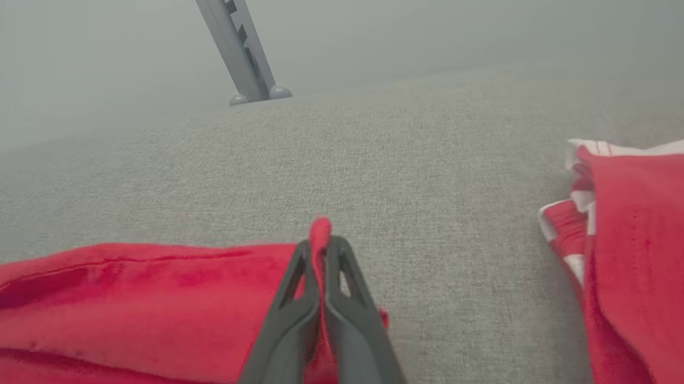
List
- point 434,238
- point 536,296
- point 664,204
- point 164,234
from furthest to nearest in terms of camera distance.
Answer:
1. point 164,234
2. point 434,238
3. point 536,296
4. point 664,204

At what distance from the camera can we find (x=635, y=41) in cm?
52.6

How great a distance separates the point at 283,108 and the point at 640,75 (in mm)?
264

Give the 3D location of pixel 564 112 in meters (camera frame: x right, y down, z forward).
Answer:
(0.138, -0.050, 0.246)

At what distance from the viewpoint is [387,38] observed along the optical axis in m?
0.580

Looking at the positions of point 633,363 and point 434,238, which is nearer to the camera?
point 633,363

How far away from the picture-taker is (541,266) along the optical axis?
166 millimetres

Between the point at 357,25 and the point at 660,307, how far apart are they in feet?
1.786

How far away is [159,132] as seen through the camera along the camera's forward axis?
14.27 inches

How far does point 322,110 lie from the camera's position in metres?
0.318

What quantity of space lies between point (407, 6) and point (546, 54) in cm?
20.8

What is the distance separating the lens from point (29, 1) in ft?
1.993

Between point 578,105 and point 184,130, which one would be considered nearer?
point 578,105

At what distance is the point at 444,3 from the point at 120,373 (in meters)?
0.561

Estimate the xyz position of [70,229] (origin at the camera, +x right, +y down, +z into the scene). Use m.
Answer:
(-0.197, 0.027, 0.257)

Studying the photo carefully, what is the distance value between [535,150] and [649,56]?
143 millimetres

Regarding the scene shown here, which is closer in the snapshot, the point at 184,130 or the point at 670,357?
the point at 670,357

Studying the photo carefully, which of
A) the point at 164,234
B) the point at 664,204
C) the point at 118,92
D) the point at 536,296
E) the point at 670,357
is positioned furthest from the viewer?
the point at 118,92

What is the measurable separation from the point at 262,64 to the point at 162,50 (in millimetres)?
174

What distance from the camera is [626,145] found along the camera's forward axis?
21.1cm

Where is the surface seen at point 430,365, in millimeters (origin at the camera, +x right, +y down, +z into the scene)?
(34, 67, 144)

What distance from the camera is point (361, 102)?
0.314 m

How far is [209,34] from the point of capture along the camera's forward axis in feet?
2.003
